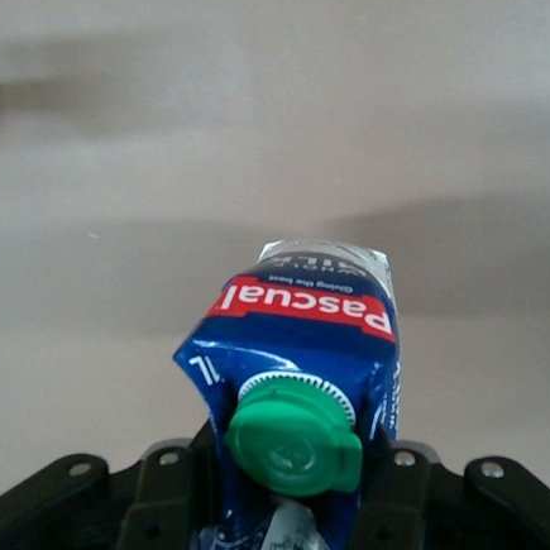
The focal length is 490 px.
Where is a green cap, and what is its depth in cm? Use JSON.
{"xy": [291, 436], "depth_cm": 11.9}
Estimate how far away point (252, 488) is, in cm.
12.9
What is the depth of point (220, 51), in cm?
36.7
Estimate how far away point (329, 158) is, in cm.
38.9
